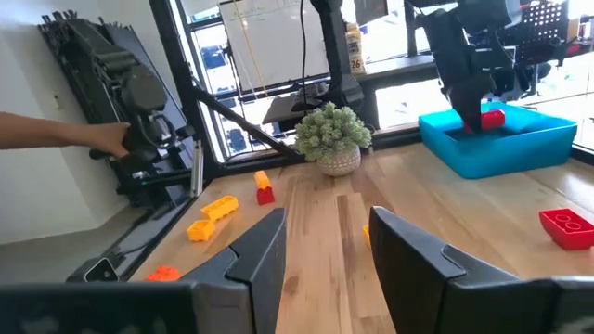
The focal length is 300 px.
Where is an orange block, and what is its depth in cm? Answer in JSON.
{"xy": [200, 230], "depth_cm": 49.0}
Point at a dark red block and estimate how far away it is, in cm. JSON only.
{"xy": [570, 230], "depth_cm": 32.0}
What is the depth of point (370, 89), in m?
1.093
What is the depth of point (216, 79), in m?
3.316
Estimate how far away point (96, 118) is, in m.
2.710
